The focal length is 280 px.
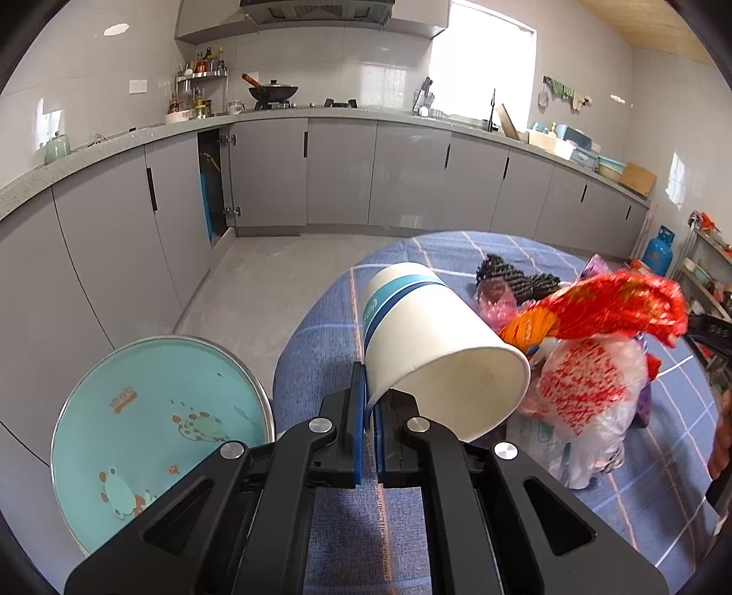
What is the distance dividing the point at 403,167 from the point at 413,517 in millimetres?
1649

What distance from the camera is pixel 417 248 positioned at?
0.345 m

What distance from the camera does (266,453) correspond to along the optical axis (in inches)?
2.73

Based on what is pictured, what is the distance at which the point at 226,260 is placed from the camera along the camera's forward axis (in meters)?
1.418

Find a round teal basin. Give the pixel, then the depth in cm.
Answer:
(156, 449), 23.2 cm

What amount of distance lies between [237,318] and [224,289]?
23.8 cm

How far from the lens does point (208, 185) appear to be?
1.424 m

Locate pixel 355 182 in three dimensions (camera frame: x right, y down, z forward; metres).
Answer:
(-0.064, -0.682, 1.535)

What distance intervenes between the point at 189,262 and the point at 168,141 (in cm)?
50.9

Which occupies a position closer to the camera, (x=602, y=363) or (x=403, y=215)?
(x=602, y=363)

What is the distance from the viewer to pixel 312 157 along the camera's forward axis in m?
1.408

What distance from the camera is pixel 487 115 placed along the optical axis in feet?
5.774

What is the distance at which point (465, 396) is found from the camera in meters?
0.126

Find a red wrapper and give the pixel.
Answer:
(613, 307)

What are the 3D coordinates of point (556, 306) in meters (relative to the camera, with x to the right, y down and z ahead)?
(0.087, 0.003, 0.109)

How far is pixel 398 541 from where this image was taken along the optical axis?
9.8 cm

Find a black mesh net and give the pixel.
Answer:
(513, 275)

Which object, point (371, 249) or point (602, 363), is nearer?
point (602, 363)

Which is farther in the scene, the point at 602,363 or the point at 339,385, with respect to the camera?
the point at 339,385

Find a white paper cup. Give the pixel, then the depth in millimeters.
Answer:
(430, 339), 96 millimeters

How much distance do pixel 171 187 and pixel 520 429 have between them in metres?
1.129
